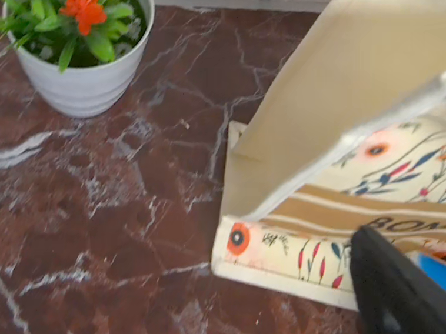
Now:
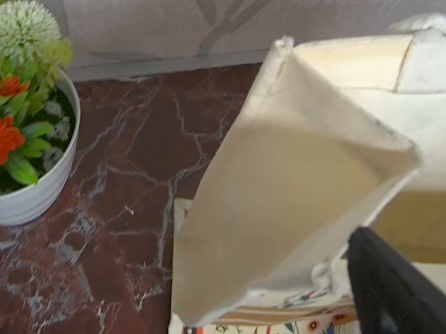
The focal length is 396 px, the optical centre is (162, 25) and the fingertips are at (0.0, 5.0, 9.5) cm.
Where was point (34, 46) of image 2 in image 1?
out of view
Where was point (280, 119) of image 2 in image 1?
out of view
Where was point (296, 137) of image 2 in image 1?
[394, 21]
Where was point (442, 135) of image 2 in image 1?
out of view
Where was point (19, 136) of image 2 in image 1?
[102, 13]
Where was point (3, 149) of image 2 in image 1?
[87, 22]
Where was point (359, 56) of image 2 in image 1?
out of view
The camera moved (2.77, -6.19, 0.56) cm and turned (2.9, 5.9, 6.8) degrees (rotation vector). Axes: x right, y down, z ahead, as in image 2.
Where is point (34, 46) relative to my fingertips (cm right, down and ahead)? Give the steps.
Same point in image 1: out of view, so can't triangulate
Estimated depth: about 33.6 cm
Right of the camera: about -10.8 cm
Down from the camera: about 1.6 cm
From the fingertips = (right, down, depth) - fingertips = (-10.8, 1.6, 33.6) - (0.0, 5.0, 9.5) = (-10.8, -3.4, 24.1) cm
Would closing now pinch that exact spot? no
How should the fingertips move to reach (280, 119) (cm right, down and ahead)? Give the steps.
Same point in image 1: out of view, so can't triangulate
Estimated depth: about 20.3 cm
Right of the camera: about 6.1 cm
Down from the camera: about 4.5 cm
From the fingertips = (right, down, depth) - fingertips = (6.1, 4.5, 20.3) - (0.0, 5.0, 9.5) = (6.1, -0.5, 10.8) cm
Would closing now pinch that exact spot? no
